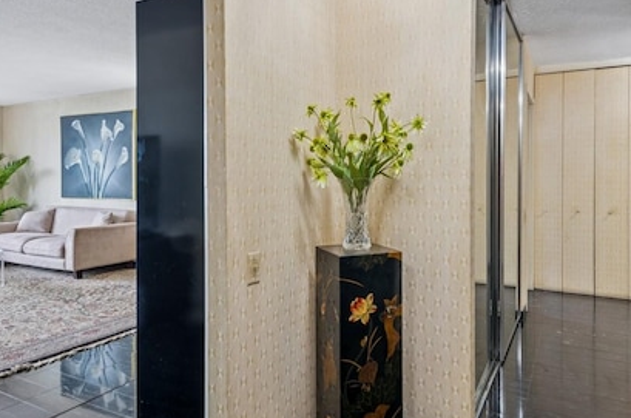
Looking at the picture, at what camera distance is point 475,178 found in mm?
2430

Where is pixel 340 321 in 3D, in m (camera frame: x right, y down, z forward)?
(0.11, 0.48, 2.07)

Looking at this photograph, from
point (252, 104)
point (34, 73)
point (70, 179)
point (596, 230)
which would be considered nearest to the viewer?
point (252, 104)

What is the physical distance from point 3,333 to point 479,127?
4.03m

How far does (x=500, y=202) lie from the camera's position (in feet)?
10.6

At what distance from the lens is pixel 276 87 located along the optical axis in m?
2.08

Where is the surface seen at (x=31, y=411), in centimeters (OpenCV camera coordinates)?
(-160, 114, 283)

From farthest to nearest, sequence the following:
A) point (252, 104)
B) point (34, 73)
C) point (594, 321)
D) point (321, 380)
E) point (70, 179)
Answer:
point (70, 179) > point (34, 73) > point (594, 321) > point (321, 380) > point (252, 104)

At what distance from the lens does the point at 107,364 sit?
3.52 metres

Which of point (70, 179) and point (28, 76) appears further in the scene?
point (70, 179)

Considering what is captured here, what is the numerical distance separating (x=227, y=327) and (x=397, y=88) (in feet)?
4.57

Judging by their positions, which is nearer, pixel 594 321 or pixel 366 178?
pixel 366 178

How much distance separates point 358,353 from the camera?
2087mm

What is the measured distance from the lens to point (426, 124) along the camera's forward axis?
91.5 inches

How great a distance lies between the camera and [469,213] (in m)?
2.24

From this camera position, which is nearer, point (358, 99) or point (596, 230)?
point (358, 99)

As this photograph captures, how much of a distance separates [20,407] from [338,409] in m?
1.95

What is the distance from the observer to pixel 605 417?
8.57 ft

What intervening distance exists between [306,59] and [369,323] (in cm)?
125

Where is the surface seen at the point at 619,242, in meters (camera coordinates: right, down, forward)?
(3.33, 0.37, 5.16)

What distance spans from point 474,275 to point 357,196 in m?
0.70

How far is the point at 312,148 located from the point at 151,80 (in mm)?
780

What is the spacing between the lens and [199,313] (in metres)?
2.04
